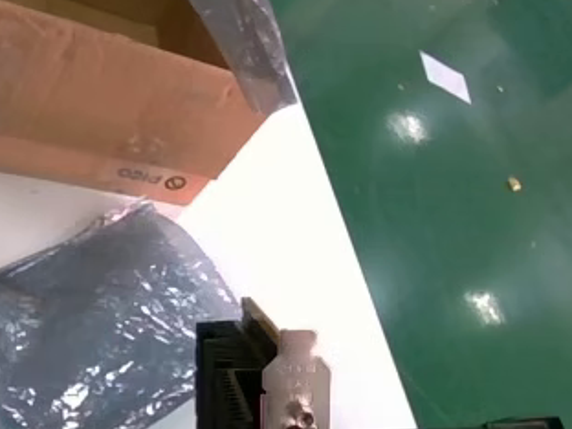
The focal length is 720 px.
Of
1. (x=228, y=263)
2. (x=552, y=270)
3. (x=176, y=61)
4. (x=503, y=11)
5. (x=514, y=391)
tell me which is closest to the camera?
(x=176, y=61)

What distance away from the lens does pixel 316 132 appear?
2.279 meters

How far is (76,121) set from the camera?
548 millimetres

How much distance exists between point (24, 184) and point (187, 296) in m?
0.165

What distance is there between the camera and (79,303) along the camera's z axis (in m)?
0.525

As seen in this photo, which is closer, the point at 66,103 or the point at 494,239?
the point at 66,103

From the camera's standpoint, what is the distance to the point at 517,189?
9.480 feet

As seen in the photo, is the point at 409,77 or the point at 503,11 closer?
the point at 409,77

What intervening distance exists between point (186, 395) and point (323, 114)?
1.896 m

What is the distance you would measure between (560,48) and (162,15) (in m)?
3.819

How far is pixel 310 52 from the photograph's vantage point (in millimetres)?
2534

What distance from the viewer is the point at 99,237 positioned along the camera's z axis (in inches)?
22.46

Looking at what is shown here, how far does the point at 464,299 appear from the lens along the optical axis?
226.6 centimetres

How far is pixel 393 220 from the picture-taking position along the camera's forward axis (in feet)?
7.435

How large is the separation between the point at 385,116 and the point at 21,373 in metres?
2.237

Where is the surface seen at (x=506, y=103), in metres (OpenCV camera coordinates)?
(0.986, -0.493, 3.292)

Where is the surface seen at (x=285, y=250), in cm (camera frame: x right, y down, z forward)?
(-0.1, 3.6, 72.3)

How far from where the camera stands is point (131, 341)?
0.528 metres

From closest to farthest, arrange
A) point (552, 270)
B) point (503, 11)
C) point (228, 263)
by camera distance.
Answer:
1. point (228, 263)
2. point (552, 270)
3. point (503, 11)

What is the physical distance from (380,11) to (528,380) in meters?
1.611

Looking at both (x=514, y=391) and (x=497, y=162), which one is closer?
(x=514, y=391)

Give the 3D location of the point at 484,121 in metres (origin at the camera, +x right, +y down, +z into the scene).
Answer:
(0.822, -0.381, 3.044)

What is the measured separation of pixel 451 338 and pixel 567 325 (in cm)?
67.1
